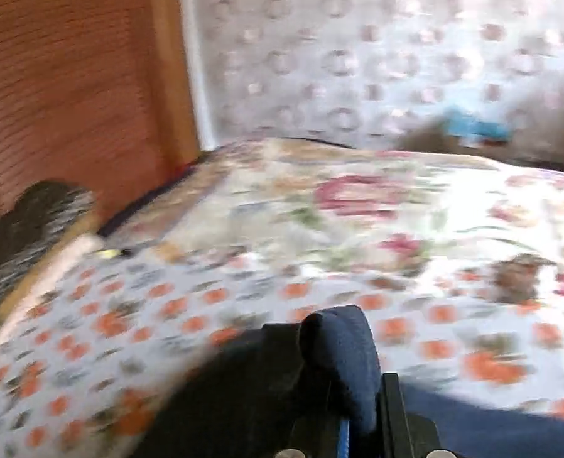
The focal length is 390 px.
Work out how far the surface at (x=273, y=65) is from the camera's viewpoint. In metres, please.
2.00
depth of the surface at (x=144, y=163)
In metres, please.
1.25
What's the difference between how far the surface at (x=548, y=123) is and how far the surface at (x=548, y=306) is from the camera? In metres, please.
0.98
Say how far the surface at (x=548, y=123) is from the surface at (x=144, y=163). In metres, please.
1.75
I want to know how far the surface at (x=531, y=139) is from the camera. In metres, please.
1.63
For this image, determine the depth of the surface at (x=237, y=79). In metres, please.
2.12
